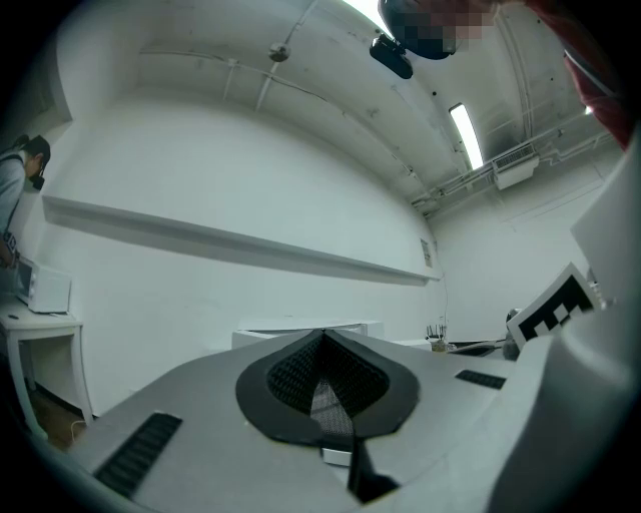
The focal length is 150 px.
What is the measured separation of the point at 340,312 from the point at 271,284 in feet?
2.130

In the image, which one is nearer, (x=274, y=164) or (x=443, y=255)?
(x=274, y=164)

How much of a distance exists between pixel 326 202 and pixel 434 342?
95.93 inches

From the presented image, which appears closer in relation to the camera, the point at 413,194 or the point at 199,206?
the point at 199,206

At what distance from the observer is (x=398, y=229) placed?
205.1 centimetres

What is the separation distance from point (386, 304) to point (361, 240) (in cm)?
83.3

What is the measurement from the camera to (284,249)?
3.725 ft

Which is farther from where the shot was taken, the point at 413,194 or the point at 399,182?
the point at 413,194

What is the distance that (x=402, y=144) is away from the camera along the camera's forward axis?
1833mm

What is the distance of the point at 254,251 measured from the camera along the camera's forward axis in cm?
104.3

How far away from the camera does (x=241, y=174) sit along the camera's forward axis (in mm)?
979

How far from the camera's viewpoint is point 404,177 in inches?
87.18

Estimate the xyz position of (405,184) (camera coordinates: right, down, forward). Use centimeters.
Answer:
(150.2, -127.5, 237.2)

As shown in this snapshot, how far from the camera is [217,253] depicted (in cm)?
89.7

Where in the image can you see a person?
(17,180)

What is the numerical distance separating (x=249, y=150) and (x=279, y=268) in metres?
1.037

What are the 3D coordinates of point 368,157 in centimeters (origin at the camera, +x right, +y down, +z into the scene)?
(68.8, -145.1, 195.8)

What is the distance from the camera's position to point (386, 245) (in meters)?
1.738
